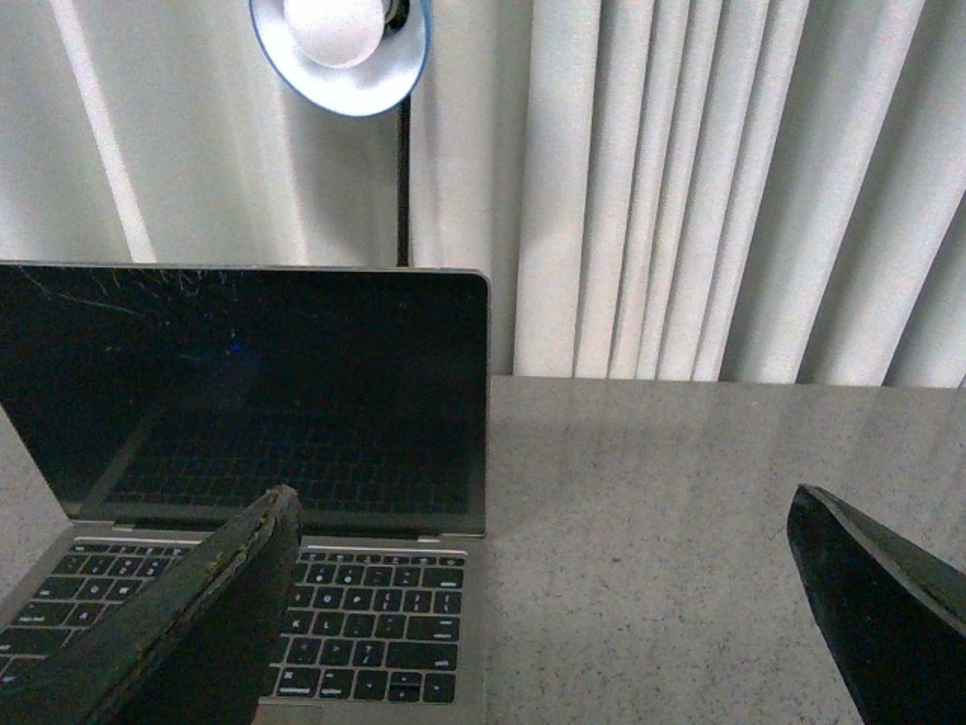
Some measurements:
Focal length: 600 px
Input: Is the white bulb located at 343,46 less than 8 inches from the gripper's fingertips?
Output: nope
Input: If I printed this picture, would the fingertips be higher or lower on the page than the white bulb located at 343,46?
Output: lower
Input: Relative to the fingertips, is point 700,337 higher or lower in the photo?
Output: higher
